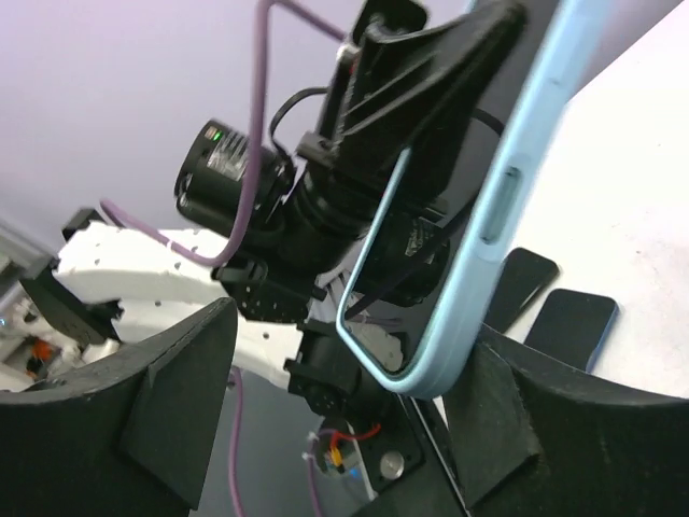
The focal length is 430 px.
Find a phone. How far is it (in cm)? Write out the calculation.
Pixel: (573, 325)
Edges: (541, 309), (606, 339)
Apparent size = √((606 - 541)² + (339 - 309)²) = 72 px
Physical size ≈ 6.9 cm
Distance = focal length × physical size / apparent size = 430 × 6.9 / 72 = 41.2 cm
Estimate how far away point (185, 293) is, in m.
0.366
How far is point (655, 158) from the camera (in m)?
0.489
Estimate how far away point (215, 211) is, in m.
0.268
